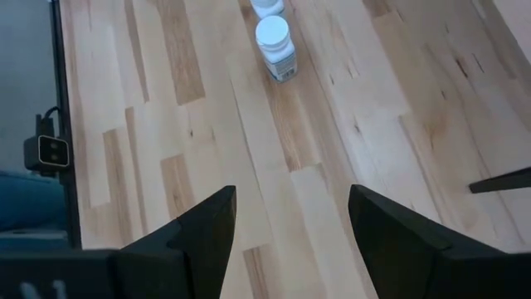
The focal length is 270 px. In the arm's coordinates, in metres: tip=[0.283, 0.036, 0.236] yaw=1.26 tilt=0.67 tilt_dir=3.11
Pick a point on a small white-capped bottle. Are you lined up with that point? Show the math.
Small white-capped bottle: at (274, 38)
Where the gripper would land if it went straight down: (317, 219)
Gap right in the picture ~ -0.037 m
Gap up in the picture ~ 0.204 m
Picture right, in the arm's axes = (cos(yaw), sin(yaw)) = (cos(1.26), sin(1.26)) = (0.306, 0.952)
Picture up, in the arm's axes = (-sin(yaw), cos(yaw)) = (-0.952, 0.306)
Move = gap right * picture right + gap up * picture up = -0.037 * (0.306, 0.952) + 0.204 * (-0.952, 0.306) = (-0.206, 0.027) m
Target = tip + move = (0.283, 0.036) + (-0.206, 0.027) = (0.077, 0.063) m
Distance to move = sqrt((-0.206)**2 + 0.027**2) = 0.208 m
Lined up (within 0.02 m)? 0.208 >= 0.02, so no
